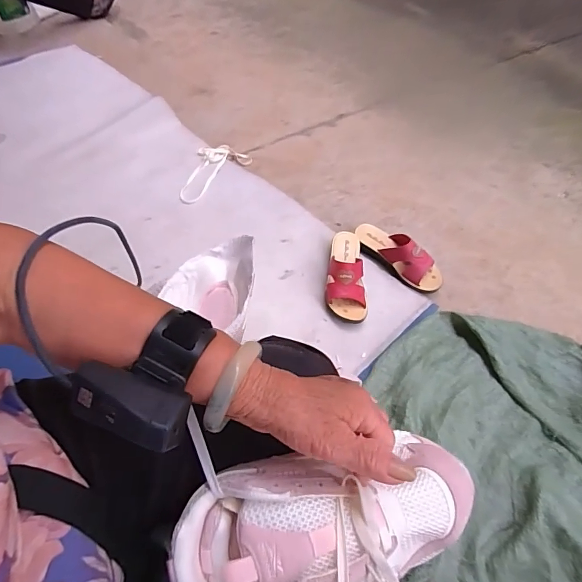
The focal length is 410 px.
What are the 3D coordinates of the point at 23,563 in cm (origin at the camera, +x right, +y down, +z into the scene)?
(-16.1, 16.3, 24.0)

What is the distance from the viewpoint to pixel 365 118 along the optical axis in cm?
131.0

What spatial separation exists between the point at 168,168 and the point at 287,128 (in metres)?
0.386

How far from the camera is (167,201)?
1071 mm

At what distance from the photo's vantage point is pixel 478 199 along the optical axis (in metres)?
1.131

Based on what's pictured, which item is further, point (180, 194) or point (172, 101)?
point (172, 101)

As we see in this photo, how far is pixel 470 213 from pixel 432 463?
91.8cm

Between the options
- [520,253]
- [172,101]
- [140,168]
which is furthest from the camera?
[172,101]

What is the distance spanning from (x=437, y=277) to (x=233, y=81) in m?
0.943

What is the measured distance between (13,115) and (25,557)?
149.0 cm

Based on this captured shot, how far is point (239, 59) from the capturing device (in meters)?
1.444

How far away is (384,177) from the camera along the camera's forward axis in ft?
3.779

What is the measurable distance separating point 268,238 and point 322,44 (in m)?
0.958

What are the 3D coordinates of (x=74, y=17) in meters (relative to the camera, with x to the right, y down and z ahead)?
(-0.836, -1.055, 1.572)

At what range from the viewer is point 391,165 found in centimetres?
117.9

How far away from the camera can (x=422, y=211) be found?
1.105 meters

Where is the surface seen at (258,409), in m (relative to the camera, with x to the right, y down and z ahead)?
(-0.021, 0.076, 0.264)

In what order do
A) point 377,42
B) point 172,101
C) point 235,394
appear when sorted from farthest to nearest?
point 377,42
point 172,101
point 235,394

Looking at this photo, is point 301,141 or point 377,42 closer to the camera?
point 301,141

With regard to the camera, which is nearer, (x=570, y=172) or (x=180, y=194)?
(x=180, y=194)

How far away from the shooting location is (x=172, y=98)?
135.2 cm

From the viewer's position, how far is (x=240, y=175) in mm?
1143

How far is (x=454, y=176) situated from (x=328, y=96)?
50.0 centimetres
